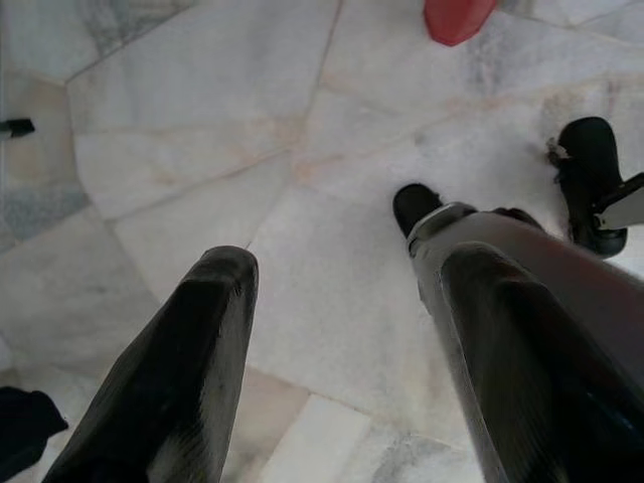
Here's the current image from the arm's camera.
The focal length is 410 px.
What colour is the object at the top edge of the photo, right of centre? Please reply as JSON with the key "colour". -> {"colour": "red"}
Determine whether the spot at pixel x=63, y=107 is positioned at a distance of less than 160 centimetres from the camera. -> yes
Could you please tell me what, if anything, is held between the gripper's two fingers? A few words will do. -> Nothing
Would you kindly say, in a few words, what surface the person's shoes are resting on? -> On the stone floor
